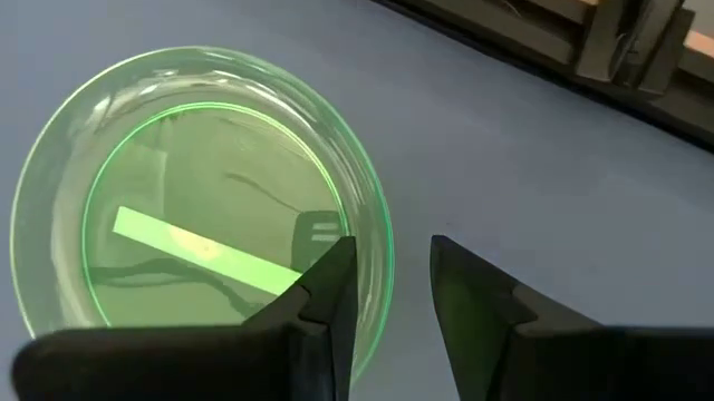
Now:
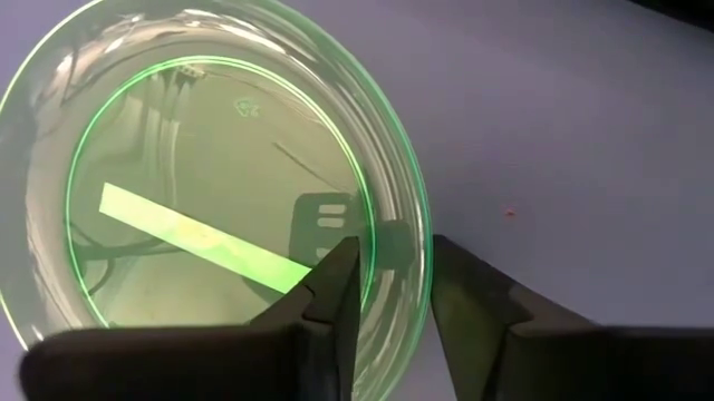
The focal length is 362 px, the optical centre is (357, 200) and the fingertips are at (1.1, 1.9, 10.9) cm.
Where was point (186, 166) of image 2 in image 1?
[191, 192]
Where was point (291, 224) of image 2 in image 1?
[292, 238]
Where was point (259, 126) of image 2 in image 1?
[254, 158]
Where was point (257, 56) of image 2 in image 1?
[257, 104]
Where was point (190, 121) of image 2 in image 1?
[198, 153]
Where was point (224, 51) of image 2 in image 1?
[233, 99]
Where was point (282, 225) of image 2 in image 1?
[283, 239]
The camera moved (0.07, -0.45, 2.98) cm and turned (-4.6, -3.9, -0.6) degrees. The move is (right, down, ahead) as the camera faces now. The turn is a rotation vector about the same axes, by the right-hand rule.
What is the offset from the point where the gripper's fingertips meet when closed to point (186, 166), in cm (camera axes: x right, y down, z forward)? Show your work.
Match in image 1: (191, 192)
Lens distortion: small
Without the rotation = (191, 192) rotated by (4.6, 3.9, 0.6) degrees = (219, 162)
Shift in x = 219 - 186 = 33 px
Pixels from centre = 219 - 357 = -138 px
Depth = (focal length * move right - pixels from centre * move ahead) / shift = (362 * 0.07 - (-138) * 2.98) / 33 = (25.34 - (-411.24)) / 33 = 436.58 / 33 = 13.2 cm
Right of the camera = (x - centre x) * depth / focal length = (186 - 357) * 13.2 / 362 = -6.2 cm
Down from the camera = (y - centre y) * depth / focal length = (166 - 200) * 13.2 / 362 = -1.2 cm
Offset = (right, down, depth) - fingertips = (-6.2, -1.2, 13.2) - (1.1, 1.9, 10.9) = (-7.3, -3.1, 2.3) cm
Between the fingers? no
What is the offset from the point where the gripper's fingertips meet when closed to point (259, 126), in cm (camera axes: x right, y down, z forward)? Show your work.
Match in image 1: (254, 158)
Lens distortion: small
Without the rotation = (254, 158) rotated by (4.6, 3.9, 0.6) degrees = (280, 128)
Shift in x = 280 - 259 = 21 px
Pixels from centre = 280 - 357 = -77 px
Depth = (focal length * move right - pixels from centre * move ahead) / shift = (362 * 0.07 - (-77) * 2.98) / 21 = (25.34 - (-229.46)) / 21 = 254.8 / 21 = 12.1 cm
Right of the camera = (x - centre x) * depth / focal length = (259 - 357) * 12.1 / 362 = -3.3 cm
Down from the camera = (y - centre y) * depth / focal length = (126 - 200) * 12.1 / 362 = -2.5 cm
Offset = (right, down, depth) - fingertips = (-3.3, -2.5, 12.1) - (1.1, 1.9, 10.9) = (-4.4, -4.4, 1.2) cm
Between the fingers? no
